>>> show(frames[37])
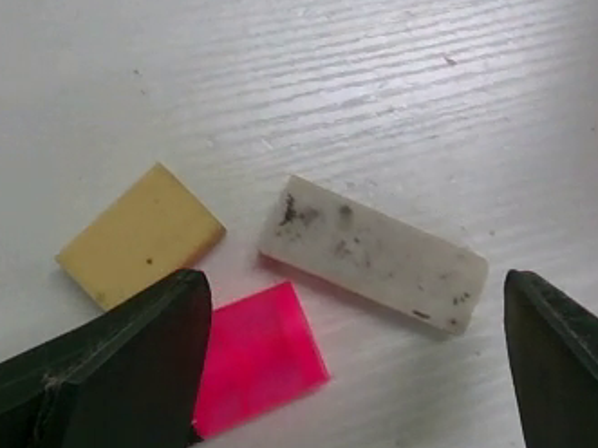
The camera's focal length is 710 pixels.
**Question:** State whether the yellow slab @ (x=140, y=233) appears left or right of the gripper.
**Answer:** Left.

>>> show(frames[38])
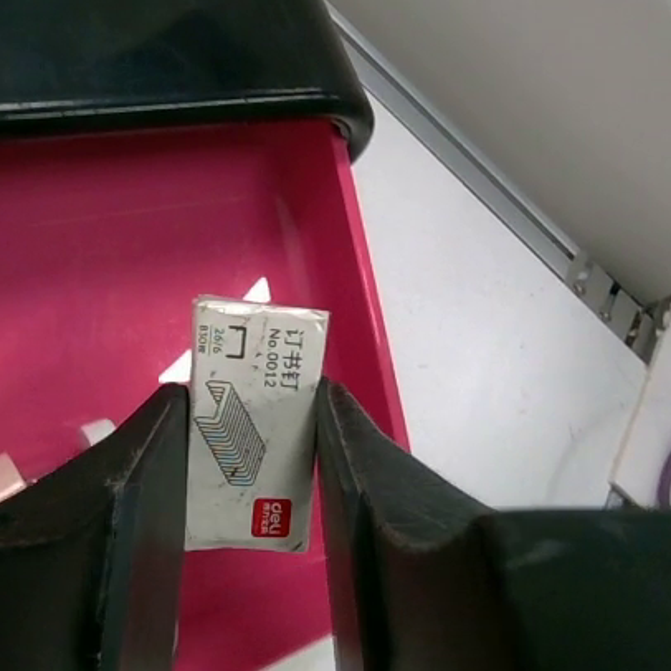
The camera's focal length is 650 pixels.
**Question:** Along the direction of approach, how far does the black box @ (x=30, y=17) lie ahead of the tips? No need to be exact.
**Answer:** Roughly 7 centimetres.

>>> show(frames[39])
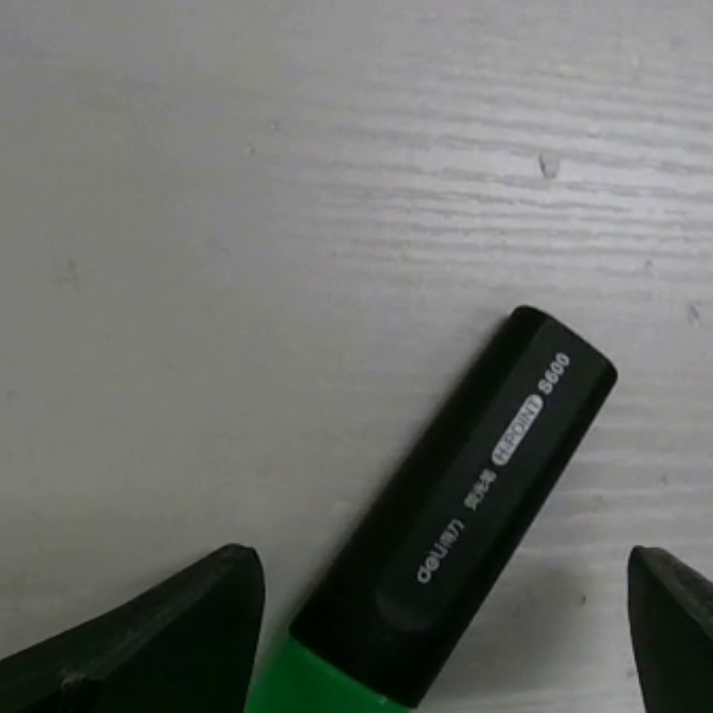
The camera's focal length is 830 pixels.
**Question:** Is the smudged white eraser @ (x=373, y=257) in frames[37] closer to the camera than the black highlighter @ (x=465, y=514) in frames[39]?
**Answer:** No.

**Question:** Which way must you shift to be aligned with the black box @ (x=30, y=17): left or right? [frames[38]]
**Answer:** Left.

